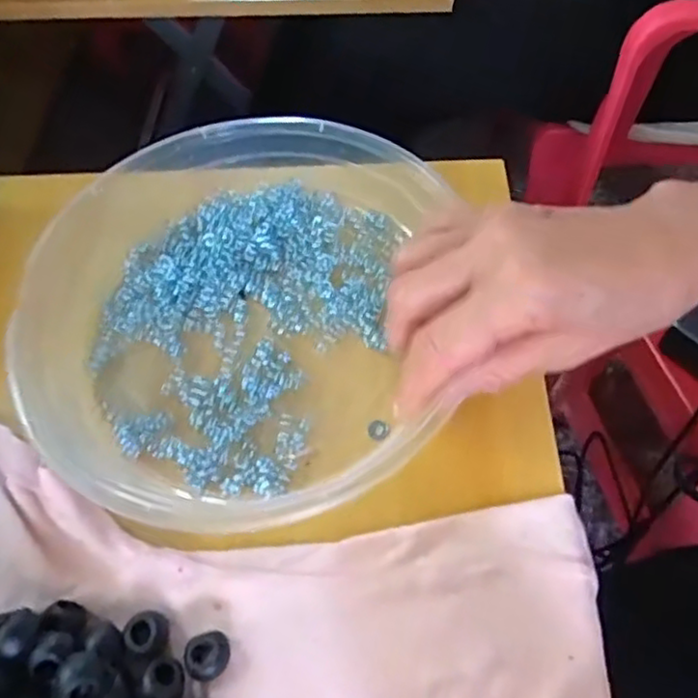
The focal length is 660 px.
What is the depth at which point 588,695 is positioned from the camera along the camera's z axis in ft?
0.808

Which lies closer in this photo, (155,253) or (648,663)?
(155,253)

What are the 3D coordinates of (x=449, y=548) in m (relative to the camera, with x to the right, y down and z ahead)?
(0.040, 0.076, 0.271)

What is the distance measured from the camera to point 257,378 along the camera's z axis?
1.011 ft

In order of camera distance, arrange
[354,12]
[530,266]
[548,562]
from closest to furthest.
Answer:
[530,266]
[548,562]
[354,12]

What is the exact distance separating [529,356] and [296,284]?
0.123 m

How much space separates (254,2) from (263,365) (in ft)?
1.259

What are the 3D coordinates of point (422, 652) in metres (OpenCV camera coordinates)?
(0.028, 0.108, 0.259)

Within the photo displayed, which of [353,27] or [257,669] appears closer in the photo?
[257,669]

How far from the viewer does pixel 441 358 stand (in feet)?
0.845

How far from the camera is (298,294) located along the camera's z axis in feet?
1.076

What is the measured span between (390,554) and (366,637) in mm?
29

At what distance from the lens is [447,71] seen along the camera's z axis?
0.606 meters

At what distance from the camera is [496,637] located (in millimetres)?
258

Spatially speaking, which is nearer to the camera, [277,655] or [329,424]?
[277,655]

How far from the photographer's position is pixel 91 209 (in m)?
0.361

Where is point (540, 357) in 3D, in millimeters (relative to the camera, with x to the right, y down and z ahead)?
(77, 3, 264)

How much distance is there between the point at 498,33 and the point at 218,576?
20.57 inches

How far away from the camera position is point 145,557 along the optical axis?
272mm

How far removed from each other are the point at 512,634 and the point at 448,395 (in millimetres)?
89

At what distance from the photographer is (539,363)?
0.877ft

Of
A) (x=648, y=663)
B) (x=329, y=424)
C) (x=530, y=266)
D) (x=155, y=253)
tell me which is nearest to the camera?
(x=530, y=266)

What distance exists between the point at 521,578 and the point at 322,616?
0.076 meters
